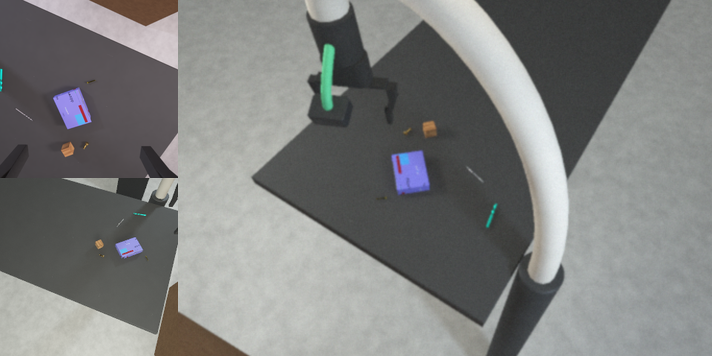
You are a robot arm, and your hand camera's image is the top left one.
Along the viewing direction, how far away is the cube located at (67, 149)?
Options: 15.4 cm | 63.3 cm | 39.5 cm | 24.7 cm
39.5 cm
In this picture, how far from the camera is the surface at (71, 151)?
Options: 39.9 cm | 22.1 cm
39.9 cm
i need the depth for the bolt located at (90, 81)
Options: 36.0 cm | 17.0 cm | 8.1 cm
36.0 cm
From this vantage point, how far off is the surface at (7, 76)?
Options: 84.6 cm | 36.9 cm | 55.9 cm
36.9 cm
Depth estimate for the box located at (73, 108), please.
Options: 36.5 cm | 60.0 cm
36.5 cm
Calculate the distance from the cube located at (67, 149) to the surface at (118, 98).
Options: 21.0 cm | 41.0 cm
21.0 cm
